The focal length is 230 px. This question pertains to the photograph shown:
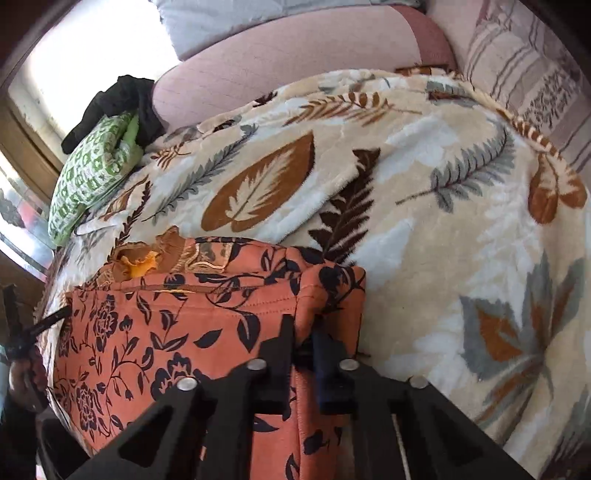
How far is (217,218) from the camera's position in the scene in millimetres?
259

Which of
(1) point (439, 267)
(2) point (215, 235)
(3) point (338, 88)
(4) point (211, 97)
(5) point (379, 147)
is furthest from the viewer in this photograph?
(4) point (211, 97)

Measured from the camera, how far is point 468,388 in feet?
0.325

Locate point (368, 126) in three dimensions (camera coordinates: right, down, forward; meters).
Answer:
(0.087, -0.171, 0.244)

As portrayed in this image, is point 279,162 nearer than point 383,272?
No

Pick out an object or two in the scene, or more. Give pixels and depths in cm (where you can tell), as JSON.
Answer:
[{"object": "striped cover", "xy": [525, 74]}, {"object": "cloth", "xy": [166, 332], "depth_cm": 15.9}]

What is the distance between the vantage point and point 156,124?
16.15 inches

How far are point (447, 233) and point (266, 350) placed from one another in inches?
6.41

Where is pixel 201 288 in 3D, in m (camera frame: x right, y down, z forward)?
(-0.082, 0.024, 0.177)

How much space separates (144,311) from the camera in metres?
0.182

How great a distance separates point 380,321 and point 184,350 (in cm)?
14.3

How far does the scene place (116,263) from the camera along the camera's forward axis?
0.259m

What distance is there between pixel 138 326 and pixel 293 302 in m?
0.161

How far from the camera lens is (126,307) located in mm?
195

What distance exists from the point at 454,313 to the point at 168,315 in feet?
0.734

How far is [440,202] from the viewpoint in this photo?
0.173m

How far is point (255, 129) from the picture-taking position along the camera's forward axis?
332 millimetres

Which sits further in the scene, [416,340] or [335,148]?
[335,148]
